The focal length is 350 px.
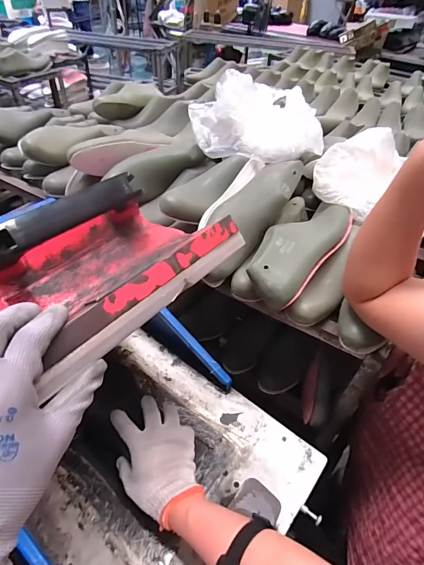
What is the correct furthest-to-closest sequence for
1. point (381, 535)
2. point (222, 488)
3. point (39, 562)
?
1. point (381, 535)
2. point (222, 488)
3. point (39, 562)

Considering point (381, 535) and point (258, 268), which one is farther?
point (381, 535)

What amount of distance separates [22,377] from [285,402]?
63.6 cm

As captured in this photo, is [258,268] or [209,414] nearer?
[258,268]

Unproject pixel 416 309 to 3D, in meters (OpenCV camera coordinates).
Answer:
(0.251, 0.033, 0.432)

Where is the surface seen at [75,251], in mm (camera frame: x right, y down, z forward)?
(-131, -29, 338)

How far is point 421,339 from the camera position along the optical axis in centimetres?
42.7

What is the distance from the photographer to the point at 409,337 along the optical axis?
0.441 m

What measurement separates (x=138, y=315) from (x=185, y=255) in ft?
0.248

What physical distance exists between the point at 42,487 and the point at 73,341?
96 millimetres

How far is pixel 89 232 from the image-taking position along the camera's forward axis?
13.78 inches

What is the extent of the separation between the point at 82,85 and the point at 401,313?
2138 mm

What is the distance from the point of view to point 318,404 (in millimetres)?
672

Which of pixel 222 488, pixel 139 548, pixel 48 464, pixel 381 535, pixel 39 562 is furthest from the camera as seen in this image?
pixel 381 535

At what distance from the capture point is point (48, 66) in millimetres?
1659

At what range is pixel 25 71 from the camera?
1.576 meters

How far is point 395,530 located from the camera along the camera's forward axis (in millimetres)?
606

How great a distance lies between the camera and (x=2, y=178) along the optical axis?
893mm

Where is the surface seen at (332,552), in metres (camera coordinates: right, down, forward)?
(0.397, 0.890, 1.161)

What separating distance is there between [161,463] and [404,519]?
42.4 centimetres

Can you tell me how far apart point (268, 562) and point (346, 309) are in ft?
1.164

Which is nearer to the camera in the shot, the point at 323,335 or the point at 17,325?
the point at 17,325

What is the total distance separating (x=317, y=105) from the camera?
1268mm
